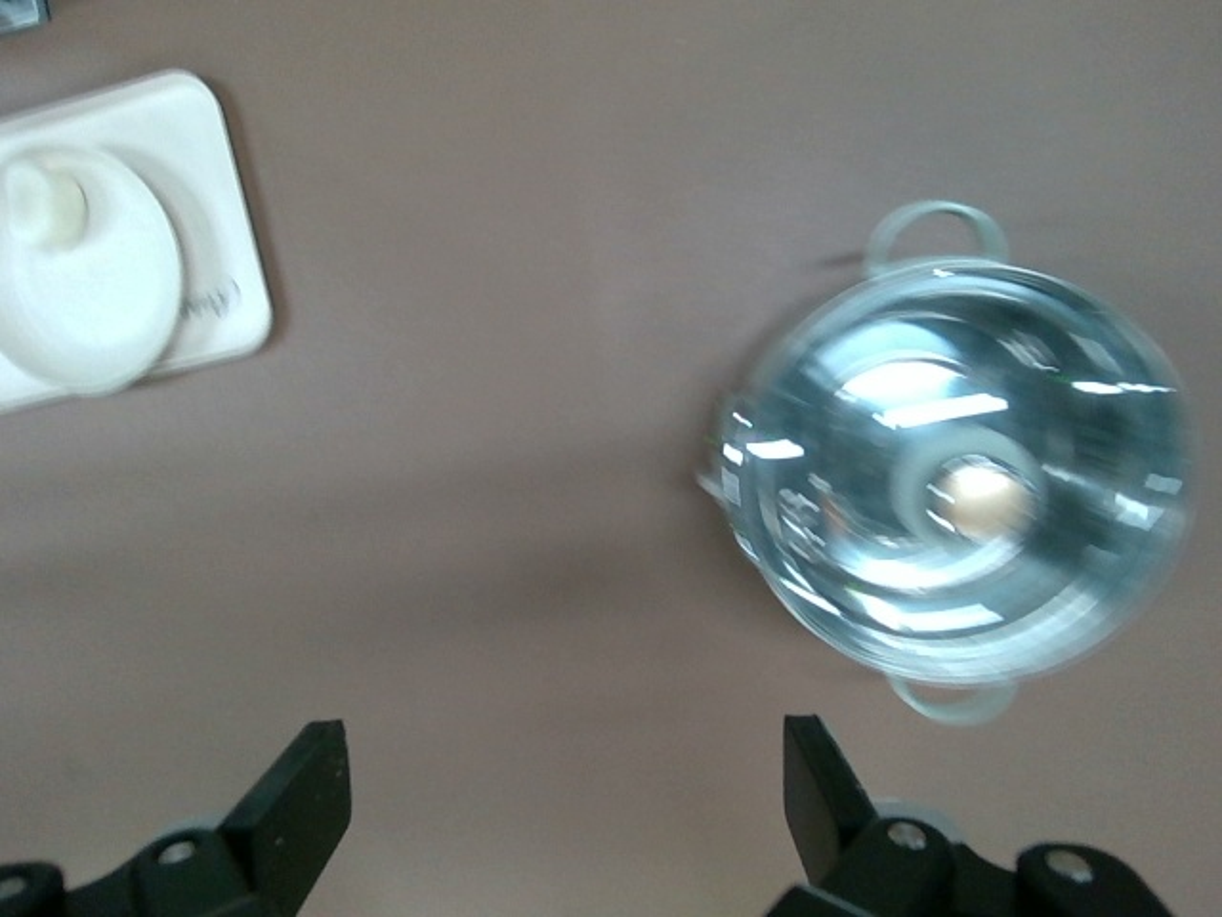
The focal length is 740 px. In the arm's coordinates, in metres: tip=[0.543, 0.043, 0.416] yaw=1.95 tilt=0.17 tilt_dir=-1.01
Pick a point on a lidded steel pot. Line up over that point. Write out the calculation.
Lidded steel pot: at (953, 497)
Where the gripper would land: (686, 459)
Offset right in the picture ≈ 0.147 m
Offset up in the picture ≈ 0.007 m, after correcting for the viewing angle (in raw pixels, the point is below the landing spot)
Picture right, in the arm's axes = (cos(yaw), sin(yaw)) = (cos(1.95), sin(1.95)) = (-0.370, 0.929)
Picture up, in the arm's axes = (-sin(yaw), cos(yaw)) = (-0.929, -0.370)
Move = offset right × picture right + offset up × picture up = 0.147 × (-0.370, 0.929) + 0.007 × (-0.929, -0.370) = (-0.061, 0.134) m
New position = tip + move = (0.543, 0.043) + (-0.061, 0.134) = (0.482, 0.177) m
Distance to move = √((-0.061)² + 0.134²) = 0.147 m
Lined up already (within 0.02 m)? 0.147 ≥ 0.02, so no
